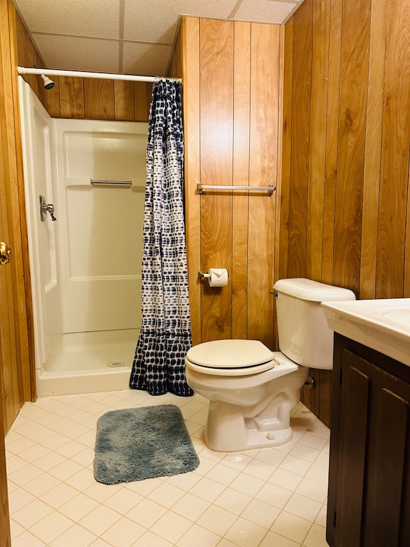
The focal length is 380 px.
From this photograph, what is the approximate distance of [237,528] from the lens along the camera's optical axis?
1.31 meters

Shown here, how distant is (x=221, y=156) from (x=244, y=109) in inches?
12.1

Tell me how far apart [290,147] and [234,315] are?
105 cm

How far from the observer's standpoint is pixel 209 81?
220cm

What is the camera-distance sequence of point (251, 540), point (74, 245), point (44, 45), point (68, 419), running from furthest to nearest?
1. point (74, 245)
2. point (44, 45)
3. point (68, 419)
4. point (251, 540)

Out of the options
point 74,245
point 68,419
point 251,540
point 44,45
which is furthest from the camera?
point 74,245

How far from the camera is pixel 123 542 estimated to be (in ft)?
4.08

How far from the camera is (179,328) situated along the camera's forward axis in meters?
2.31

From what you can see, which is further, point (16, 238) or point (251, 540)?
point (16, 238)

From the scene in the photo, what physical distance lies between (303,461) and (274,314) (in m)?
0.93

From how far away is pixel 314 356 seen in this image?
66.9 inches

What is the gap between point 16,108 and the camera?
2055 millimetres

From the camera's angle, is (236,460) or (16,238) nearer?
(236,460)

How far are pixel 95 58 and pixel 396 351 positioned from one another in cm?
276

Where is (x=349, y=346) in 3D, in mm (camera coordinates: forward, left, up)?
(1011, -382, -193)

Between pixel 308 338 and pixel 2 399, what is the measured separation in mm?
1248

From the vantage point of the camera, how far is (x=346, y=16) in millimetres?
1654

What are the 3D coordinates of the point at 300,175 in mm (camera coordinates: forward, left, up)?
(2139, -532, 548)

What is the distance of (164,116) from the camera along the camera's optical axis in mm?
2225

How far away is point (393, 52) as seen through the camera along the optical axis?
139 centimetres

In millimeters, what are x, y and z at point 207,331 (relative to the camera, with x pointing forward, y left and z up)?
(2365, -18, -360)

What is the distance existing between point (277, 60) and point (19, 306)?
6.75 ft

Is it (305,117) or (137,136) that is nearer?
(305,117)
